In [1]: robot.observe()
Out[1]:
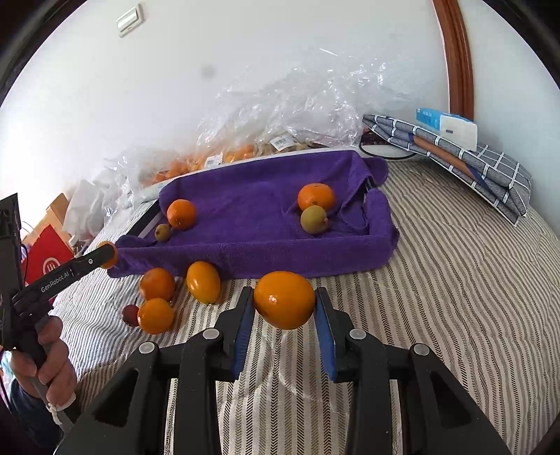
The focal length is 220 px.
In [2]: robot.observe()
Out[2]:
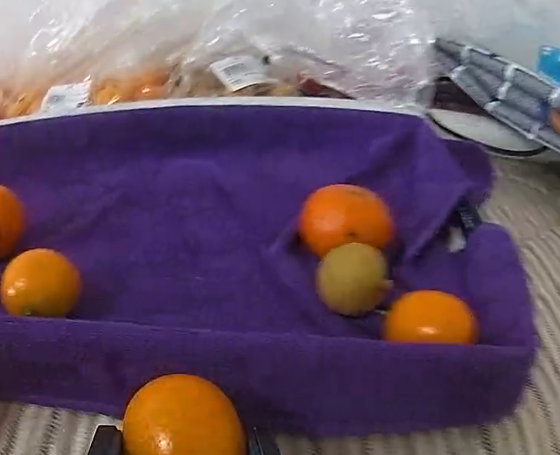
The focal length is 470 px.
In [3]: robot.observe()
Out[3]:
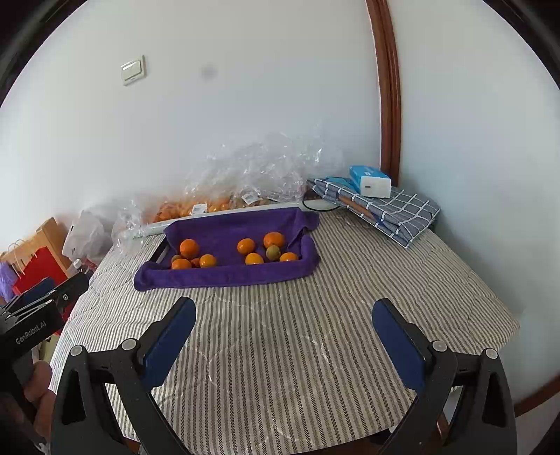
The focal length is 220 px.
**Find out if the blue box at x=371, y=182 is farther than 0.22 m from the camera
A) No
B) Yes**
B

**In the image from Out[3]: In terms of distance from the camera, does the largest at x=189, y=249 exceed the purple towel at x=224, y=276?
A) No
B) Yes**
B

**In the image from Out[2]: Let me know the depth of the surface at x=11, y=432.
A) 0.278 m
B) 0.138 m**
B

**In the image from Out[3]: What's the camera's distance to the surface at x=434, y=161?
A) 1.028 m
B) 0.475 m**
B

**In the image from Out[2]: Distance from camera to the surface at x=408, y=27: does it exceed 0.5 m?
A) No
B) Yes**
A

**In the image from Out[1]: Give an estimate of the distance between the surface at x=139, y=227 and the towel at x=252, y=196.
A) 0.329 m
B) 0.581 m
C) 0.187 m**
C

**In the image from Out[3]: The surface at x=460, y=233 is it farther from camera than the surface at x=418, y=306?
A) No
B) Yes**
B

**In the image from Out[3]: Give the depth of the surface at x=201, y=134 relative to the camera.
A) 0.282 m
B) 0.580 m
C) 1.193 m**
B

